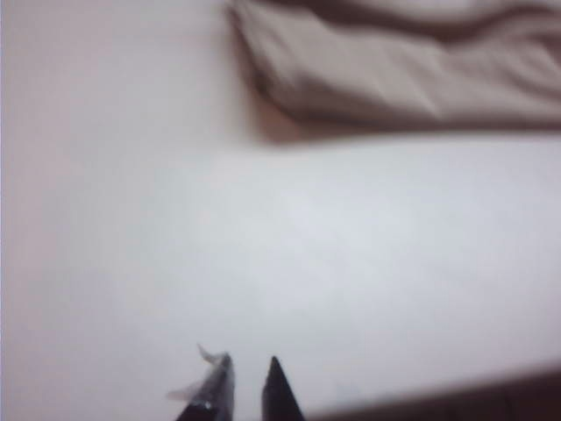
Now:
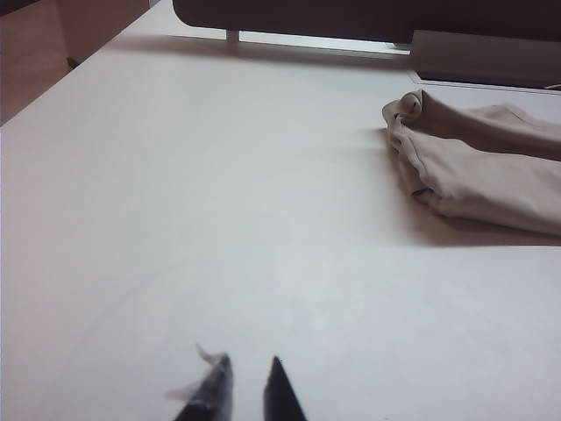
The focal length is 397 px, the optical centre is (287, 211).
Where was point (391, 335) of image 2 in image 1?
[210, 259]
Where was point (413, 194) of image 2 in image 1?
[255, 84]
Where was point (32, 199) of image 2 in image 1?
out of view
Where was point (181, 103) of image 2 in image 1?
out of view
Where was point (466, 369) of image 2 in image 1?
[295, 285]
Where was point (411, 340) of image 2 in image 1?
[234, 262]
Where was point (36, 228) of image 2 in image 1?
out of view
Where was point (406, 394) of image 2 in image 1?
[220, 327]
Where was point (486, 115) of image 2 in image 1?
out of view
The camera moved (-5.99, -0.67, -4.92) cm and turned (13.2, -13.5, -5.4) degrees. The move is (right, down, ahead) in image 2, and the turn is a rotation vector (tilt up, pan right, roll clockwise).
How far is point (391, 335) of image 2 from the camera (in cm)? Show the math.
Match in image 1: (210, 259)
Lens distortion: small
Corrected for the turn = (210, 259) rotated by (-13.2, 13.5, 5.4) degrees = (294, 351)
Parallax in x = 294 - 391 = -97 px
Pixels from centre = 294 - 287 = 7 px
Depth = (focal length * move right - pixels from centre * move ahead) / parallax = (397 * (-5.99) - 7 * (-4.92)) / (-97) = (-2378.03 - (-34.44)) / (-97) = -2343.59 / (-97) = 24.2 cm
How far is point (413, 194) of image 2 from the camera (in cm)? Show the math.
Match in image 1: (255, 84)
Lens distortion: small
Corrected for the turn = (255, 84) rotated by (-13.2, 13.5, 5.4) degrees = (356, 181)
Parallax in x = 356 - 413 = -57 px
Pixels from centre = 356 - 287 = 69 px
Depth = (focal length * move right - pixels from centre * move ahead) / parallax = (397 * (-5.99) - 69 * (-4.92)) / (-57) = (-2378.03 - (-339.48)) / (-57) = -2038.55 / (-57) = 35.8 cm
